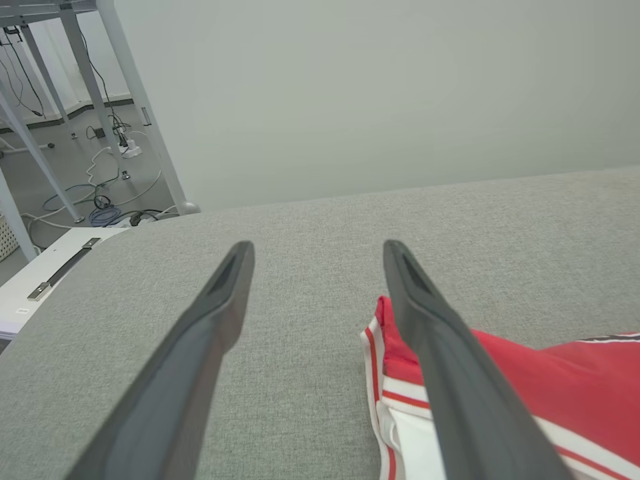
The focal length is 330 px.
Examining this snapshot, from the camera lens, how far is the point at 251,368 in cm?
25.0

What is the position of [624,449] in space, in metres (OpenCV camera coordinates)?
(0.162, 0.112, 0.172)

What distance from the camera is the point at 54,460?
0.211 m

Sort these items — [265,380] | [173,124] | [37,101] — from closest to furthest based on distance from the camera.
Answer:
[265,380] → [173,124] → [37,101]

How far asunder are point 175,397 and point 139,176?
5.570 ft

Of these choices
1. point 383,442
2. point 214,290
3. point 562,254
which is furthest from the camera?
point 562,254

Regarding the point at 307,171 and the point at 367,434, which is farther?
the point at 307,171

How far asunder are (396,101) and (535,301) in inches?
17.37

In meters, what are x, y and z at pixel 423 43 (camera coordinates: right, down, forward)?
(0.173, -0.329, 0.530)

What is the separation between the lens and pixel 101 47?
84.37 inches

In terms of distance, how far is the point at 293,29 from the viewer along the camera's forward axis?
1.680 feet

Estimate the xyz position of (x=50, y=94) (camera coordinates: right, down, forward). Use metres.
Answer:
(-1.907, -1.032, 2.108)

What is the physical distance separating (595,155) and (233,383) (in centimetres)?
80.8

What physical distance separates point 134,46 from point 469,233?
0.601 m

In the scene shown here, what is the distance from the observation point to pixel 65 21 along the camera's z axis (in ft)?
3.589

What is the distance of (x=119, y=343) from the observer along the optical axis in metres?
0.284

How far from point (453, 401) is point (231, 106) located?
0.625 m

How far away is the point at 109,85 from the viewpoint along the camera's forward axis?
2324 millimetres

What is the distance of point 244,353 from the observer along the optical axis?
261 mm

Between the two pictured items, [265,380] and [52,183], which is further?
[52,183]

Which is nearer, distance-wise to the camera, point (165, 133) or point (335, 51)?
point (335, 51)

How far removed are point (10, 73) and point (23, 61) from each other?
0.113 metres

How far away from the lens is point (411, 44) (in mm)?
531
